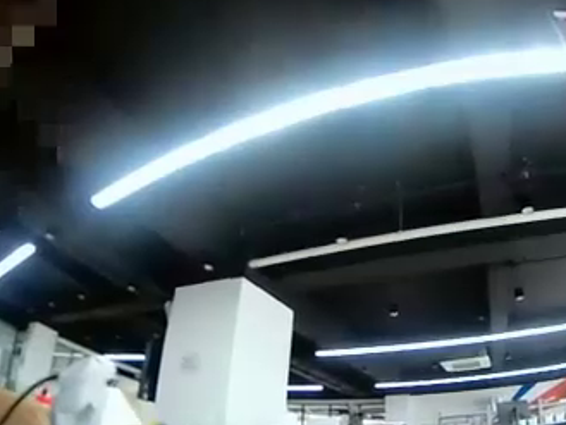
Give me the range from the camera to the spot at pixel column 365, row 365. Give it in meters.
about 4.863 m
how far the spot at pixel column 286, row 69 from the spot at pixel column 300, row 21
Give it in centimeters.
about 37.0 cm
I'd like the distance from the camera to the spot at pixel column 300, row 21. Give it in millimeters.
about 2046 mm
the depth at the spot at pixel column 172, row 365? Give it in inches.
about 141.7 in
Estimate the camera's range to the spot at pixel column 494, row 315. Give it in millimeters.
about 4095 mm
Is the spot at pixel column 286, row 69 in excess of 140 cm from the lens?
yes
